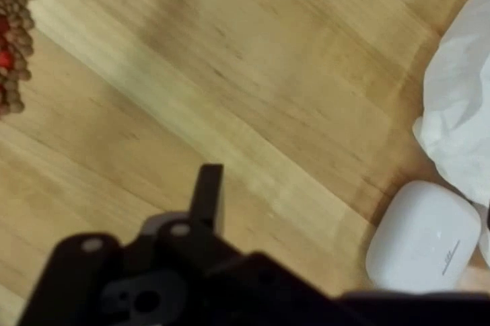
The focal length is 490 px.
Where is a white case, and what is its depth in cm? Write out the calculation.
Pixel: (421, 241)
Endpoints: (380, 222), (466, 266)
Apparent size = √((466 − 380)² + (266 − 222)²) = 97 px
Physical size ≈ 4.8 cm
Depth = focal length × physical size ÷ apparent size = 490 × 4.8 ÷ 97 = 24.2 cm
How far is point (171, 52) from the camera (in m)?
0.248
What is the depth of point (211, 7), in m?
0.252
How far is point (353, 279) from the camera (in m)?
0.272
